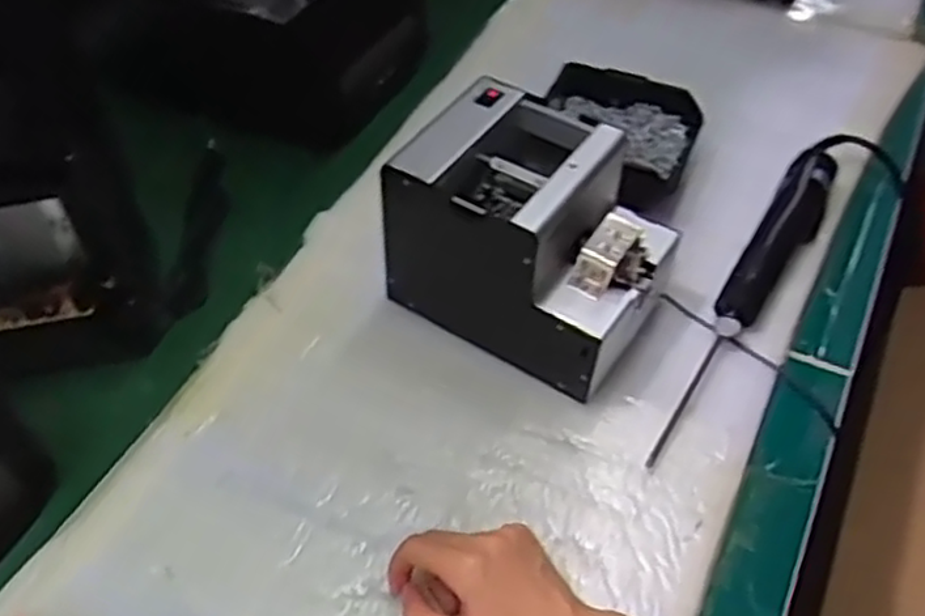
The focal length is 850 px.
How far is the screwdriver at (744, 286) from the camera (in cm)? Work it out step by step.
Opposite edges: (825, 144), (647, 466)
Real span across the line of sight ≈ 28.0 cm
Span in pixels = √((825 − 647)² + (466 − 144)²) = 368 px
Distance = focal length × real span ÷ span in pixels = 850 × 28.0 ÷ 368 = 64.7 cm
